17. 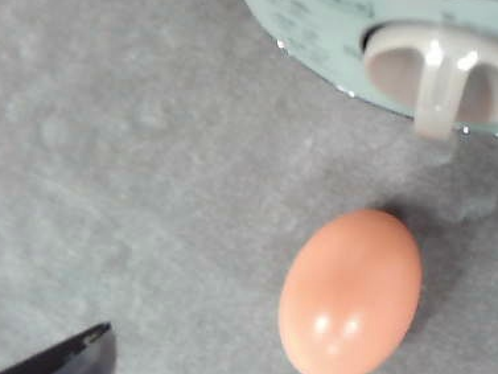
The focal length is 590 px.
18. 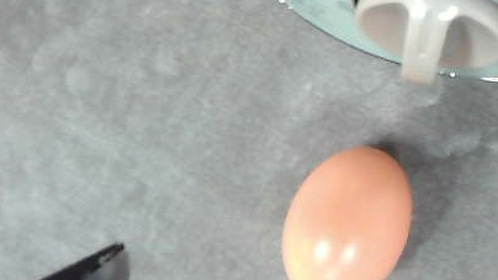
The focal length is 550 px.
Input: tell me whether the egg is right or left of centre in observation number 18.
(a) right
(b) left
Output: a
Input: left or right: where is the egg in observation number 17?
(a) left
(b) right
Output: b
